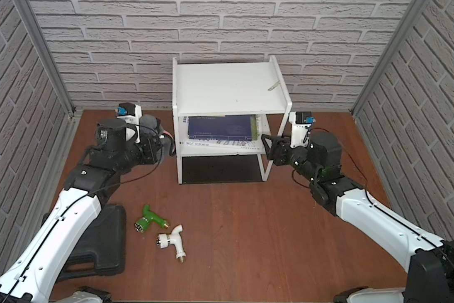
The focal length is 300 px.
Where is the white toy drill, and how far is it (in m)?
(175, 238), 0.871 m
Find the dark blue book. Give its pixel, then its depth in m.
(224, 128), 0.896 m
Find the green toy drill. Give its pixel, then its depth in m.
(149, 216), 0.923 m
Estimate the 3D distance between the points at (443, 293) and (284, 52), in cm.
82.9
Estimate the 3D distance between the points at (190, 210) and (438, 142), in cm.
73.6
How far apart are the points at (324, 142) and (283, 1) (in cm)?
50.9
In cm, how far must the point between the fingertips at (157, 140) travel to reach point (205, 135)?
15.8
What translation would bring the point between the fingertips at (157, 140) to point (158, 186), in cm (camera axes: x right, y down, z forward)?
-2.5, 15.7, 21.6
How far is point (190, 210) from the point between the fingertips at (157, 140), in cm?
29.3
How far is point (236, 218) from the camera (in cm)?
94.3
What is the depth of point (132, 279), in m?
0.823
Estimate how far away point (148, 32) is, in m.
1.002
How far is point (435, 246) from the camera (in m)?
0.453
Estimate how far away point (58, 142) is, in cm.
117.1
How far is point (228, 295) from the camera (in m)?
0.799
